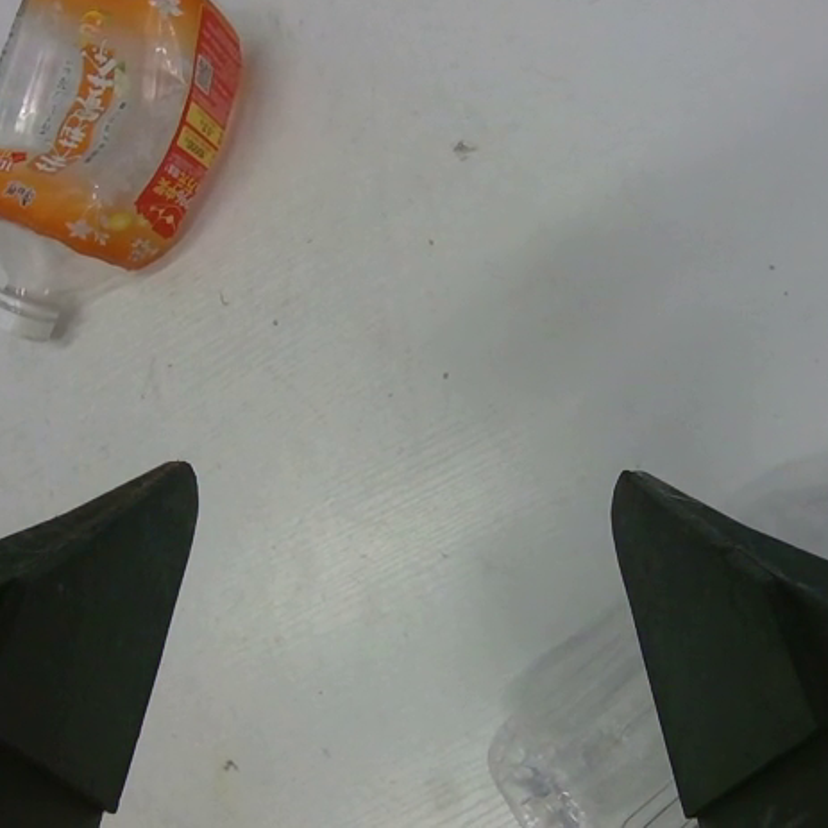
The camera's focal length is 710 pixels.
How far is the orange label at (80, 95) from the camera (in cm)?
36.0
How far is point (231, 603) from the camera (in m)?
0.33
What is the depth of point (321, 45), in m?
0.38
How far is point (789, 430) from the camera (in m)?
0.29
